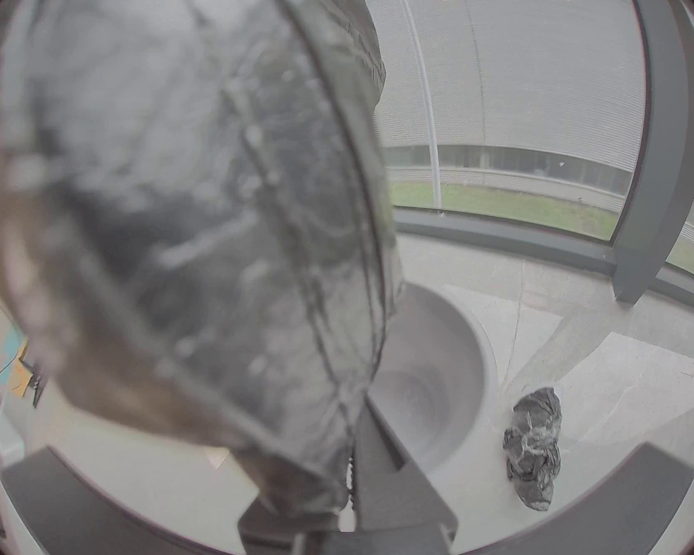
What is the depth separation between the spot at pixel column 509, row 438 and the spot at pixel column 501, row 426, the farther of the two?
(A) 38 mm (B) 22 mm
A
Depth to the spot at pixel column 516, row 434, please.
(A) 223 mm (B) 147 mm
A
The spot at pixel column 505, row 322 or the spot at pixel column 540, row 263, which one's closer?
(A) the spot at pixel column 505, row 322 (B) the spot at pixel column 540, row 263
A
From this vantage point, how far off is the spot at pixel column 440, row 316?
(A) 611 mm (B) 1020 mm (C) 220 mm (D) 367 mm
C
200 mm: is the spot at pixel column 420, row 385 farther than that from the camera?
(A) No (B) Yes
B
